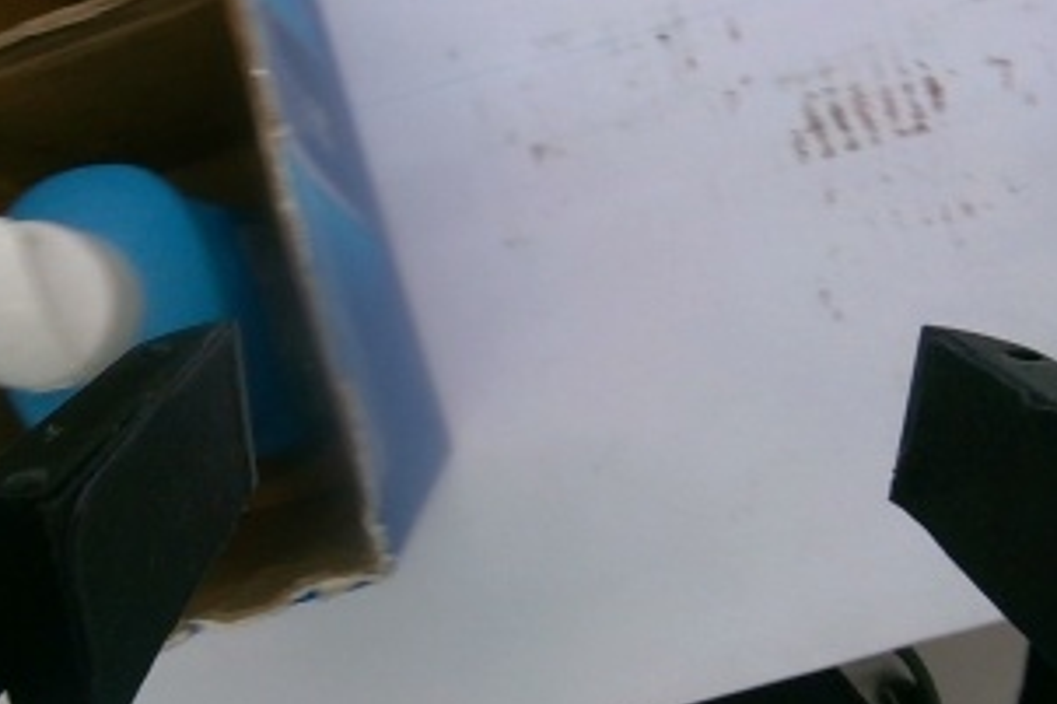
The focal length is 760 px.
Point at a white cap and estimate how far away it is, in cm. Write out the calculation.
Pixel: (40, 288)
Opposite edges: (38, 222), (38, 390)
Span in the image = 390 - 222 = 168 px
Actual span ≈ 3.2 cm
Depth = focal length * actual span / span in the image = 760 * 3.2 / 168 = 14.5 cm
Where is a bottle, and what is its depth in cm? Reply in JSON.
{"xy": [106, 264], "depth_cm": 15.2}
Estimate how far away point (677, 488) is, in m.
0.341
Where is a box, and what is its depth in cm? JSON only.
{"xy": [50, 33], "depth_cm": 18.0}
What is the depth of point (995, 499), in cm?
8.1
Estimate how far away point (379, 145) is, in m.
0.340
